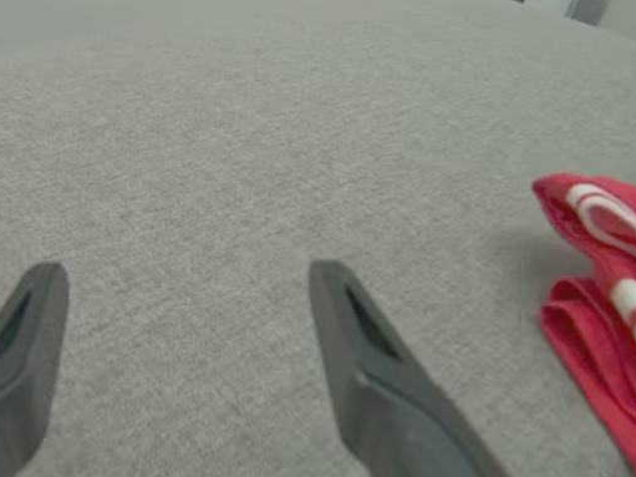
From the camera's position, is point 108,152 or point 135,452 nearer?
point 135,452

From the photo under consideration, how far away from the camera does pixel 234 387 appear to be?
0.144 metres

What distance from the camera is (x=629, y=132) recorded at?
335 mm

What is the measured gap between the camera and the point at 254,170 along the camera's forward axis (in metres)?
0.223

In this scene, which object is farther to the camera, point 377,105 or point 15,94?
point 377,105

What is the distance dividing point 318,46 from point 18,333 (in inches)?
11.78

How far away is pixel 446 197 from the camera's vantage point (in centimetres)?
23.6

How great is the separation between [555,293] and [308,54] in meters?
0.200

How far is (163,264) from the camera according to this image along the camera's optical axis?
0.561 feet

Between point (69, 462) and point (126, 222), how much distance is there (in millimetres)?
83

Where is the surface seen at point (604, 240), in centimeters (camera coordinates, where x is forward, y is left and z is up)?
(18.8, -8.0, -0.1)

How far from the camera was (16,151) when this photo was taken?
0.202 m

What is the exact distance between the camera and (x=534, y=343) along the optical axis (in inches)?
7.26

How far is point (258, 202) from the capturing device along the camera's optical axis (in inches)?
8.13

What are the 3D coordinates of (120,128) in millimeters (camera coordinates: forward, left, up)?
(229, 77, 43)

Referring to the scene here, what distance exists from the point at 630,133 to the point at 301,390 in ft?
0.856

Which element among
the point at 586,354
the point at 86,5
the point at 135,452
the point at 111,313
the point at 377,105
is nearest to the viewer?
the point at 135,452

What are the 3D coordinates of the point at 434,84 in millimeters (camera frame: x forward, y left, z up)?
(330, -59, 80)

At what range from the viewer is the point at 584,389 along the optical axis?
0.565 feet

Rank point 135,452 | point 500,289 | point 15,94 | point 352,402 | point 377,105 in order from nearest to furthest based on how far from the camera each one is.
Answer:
point 352,402
point 135,452
point 500,289
point 15,94
point 377,105

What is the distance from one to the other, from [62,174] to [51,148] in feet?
0.063

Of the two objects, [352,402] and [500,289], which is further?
[500,289]

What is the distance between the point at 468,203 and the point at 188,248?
110mm
